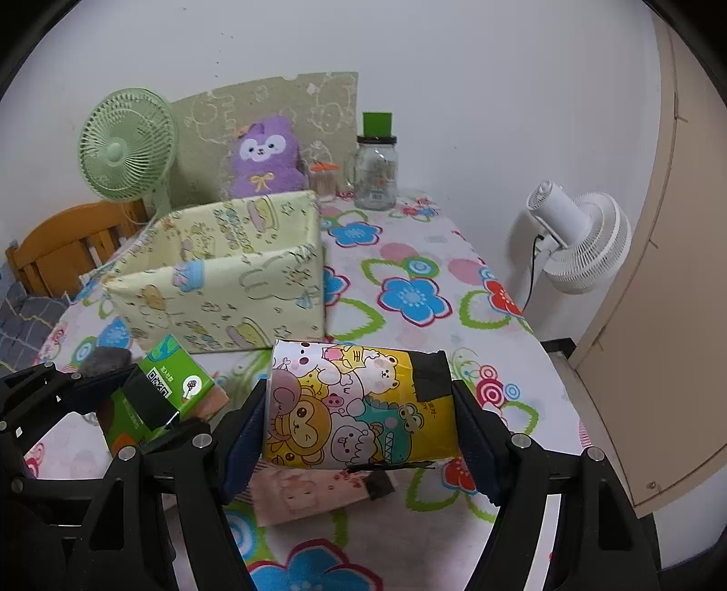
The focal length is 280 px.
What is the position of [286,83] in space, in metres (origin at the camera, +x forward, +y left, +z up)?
(0.423, 0.157, 0.475)

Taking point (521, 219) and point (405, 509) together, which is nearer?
point (405, 509)

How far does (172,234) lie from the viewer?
0.281 m

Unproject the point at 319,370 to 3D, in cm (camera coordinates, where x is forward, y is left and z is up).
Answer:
(10.5, 1.6, -2.2)

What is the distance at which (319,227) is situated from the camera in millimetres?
242

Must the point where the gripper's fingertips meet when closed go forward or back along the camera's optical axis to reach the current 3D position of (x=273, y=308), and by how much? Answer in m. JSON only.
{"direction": "forward", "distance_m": 0.082}

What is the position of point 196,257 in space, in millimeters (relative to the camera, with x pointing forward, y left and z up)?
(317, 216, 71)

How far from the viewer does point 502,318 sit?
0.922 feet

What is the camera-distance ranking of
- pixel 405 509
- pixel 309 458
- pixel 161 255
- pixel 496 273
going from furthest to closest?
pixel 496 273, pixel 161 255, pixel 405 509, pixel 309 458

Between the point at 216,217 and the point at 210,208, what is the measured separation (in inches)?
0.55

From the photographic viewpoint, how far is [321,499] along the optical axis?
0.471 ft

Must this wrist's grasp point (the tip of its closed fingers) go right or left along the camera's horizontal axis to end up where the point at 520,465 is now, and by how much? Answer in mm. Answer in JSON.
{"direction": "right", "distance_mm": 42}

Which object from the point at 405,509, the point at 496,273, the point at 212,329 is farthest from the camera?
the point at 496,273

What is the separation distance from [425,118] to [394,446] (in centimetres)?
64.1

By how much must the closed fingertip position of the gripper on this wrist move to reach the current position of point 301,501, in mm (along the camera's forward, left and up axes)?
(13, 38, -81)

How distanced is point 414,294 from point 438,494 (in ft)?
0.695

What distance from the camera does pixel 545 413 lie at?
0.627 feet

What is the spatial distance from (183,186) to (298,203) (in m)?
0.466

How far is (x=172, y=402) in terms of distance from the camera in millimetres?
103

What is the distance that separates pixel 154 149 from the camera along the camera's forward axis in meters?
0.307

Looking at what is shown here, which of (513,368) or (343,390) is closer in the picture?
(343,390)

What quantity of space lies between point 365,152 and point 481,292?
0.316 meters

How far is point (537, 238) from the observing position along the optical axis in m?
0.564

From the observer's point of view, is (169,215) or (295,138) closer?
(169,215)

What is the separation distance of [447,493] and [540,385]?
0.441ft

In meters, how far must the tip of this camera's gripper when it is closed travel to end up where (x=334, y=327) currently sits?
0.145

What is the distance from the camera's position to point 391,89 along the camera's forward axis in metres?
0.455
